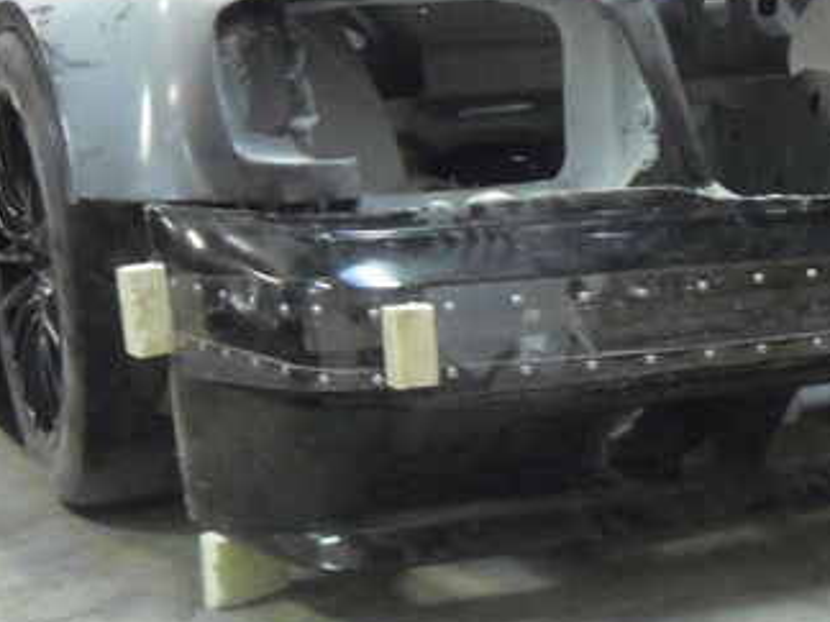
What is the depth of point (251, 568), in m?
1.931
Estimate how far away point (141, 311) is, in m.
2.019
